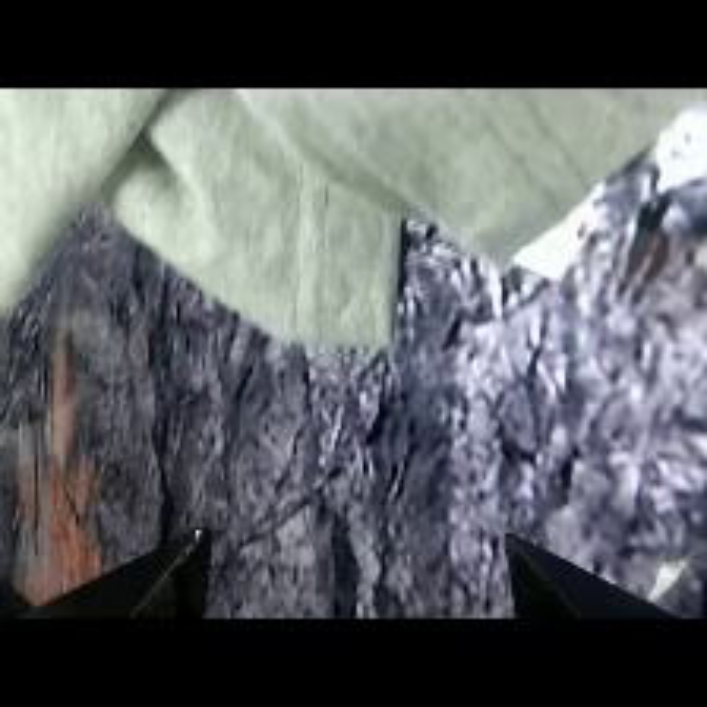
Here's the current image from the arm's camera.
Give the depth of pixel (42, 219) relative to the camera. In m, please. No need to be exact. -> Around 0.25 m.
Is pixel (374, 497) or pixel (522, 380) the nearer one? -> Pixel (522, 380).
Are the camera and pixel (443, 405) separated by more than 0.4 m? -> No.
Based on this photo, what's the distance between pixel (260, 228) and pixel (522, 380), in m? No need to be exact. -> Around 0.09 m.
Estimate how far from the lens pixel (285, 149) is. In m, please. No need to be exact. -> Around 0.20 m.
Estimate the camera's range to pixel (260, 228). In m, please. No need to be exact. -> Around 0.21 m.
What's the straight distance from pixel (285, 149) over to pixel (291, 228), in m? No need to be exact. -> Around 0.02 m.
